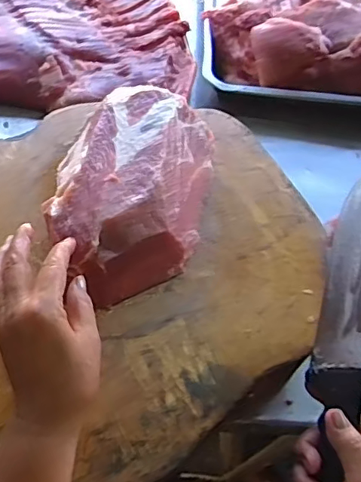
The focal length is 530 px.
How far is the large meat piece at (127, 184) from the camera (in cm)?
51.5
